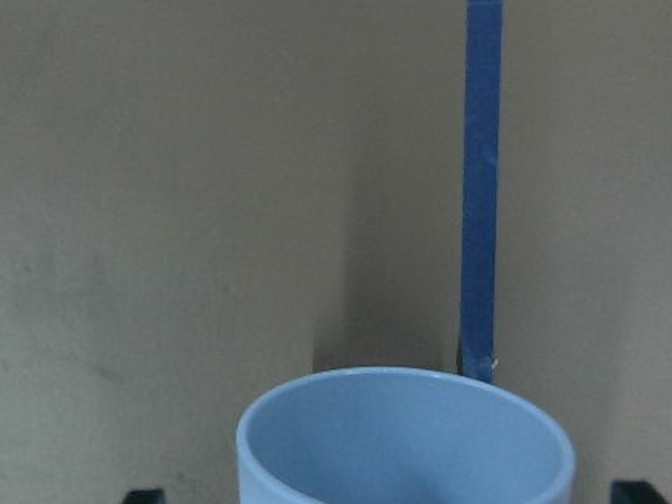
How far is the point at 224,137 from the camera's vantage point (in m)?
0.20

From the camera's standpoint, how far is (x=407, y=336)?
0.679 feet

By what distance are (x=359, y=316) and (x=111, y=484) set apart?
0.09m

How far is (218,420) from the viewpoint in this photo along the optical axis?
20.8cm

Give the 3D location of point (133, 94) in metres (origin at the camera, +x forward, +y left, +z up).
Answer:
(0.195, 0.055, 0.043)

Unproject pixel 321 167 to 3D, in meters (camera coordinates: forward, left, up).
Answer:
(0.199, 0.004, 0.024)

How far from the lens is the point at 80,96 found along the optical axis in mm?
194

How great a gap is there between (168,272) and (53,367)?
43 mm

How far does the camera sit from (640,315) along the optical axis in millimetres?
209

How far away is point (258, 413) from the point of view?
18.0cm

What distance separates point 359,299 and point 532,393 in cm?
5.8

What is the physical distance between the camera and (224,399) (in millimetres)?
207

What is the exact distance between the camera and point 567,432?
8.37 inches

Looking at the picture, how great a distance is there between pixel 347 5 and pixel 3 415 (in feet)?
0.49

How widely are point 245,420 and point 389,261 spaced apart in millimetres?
60

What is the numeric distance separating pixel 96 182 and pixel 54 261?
25 millimetres

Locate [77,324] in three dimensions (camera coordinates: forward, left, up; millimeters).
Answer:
(203, 73, -21)

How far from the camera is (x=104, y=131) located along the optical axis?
0.20 meters
